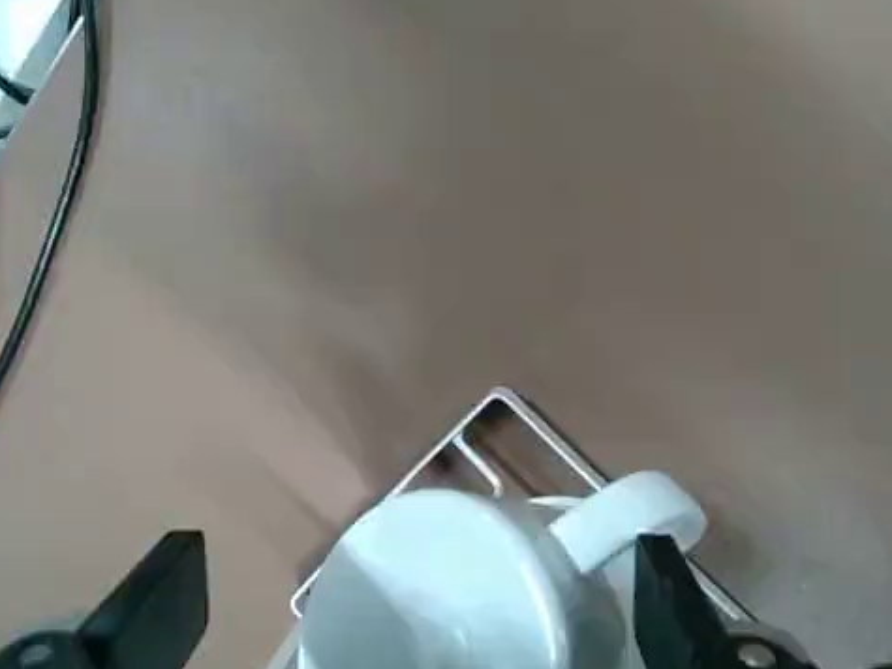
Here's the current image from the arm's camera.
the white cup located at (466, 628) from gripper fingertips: 0.9 in
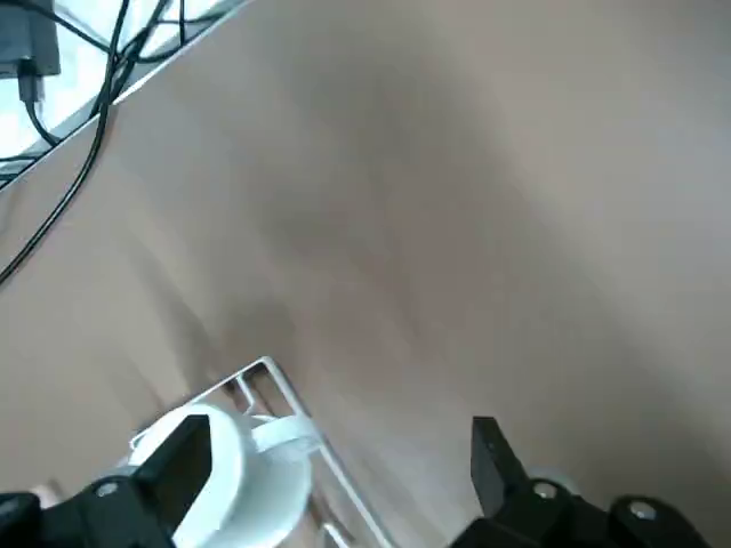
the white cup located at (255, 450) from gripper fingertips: 3.1 in
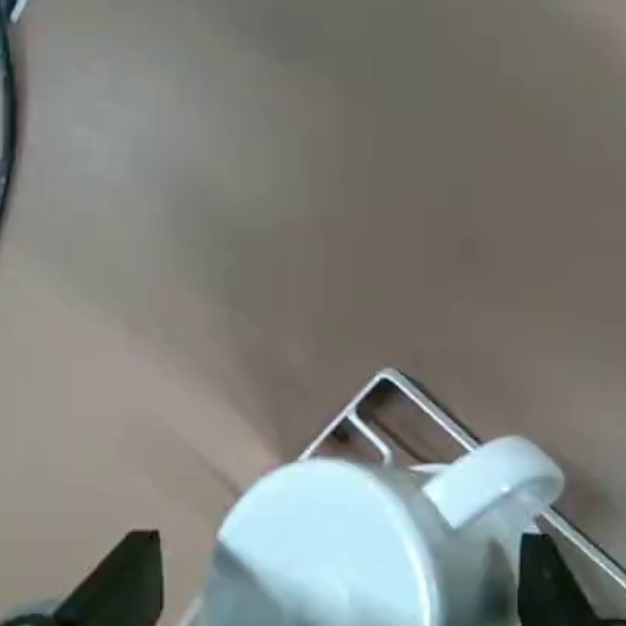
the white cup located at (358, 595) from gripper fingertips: 1.3 in
